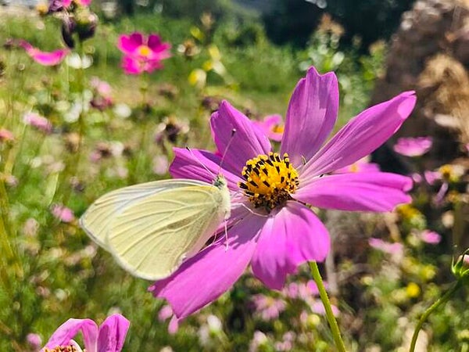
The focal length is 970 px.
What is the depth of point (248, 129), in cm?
22.7
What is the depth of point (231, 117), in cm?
22.6
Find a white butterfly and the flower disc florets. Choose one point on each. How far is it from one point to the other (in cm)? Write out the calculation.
White butterfly: pixel (158, 222), depth: about 21.6 cm
Flower disc florets: pixel (269, 180), depth: about 21.4 cm
Offset in the image plane: about 2.6 cm
Depth offset = 21.6 - 21.4 = 0.2 cm
Total distance = sqrt(offset in the image plane^2 + depth offset^2) = sqrt(2.6^2 + 0.2^2) = 2.6 cm
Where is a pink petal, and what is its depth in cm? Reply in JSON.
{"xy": [356, 191], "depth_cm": 18.4}
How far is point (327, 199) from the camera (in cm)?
19.0
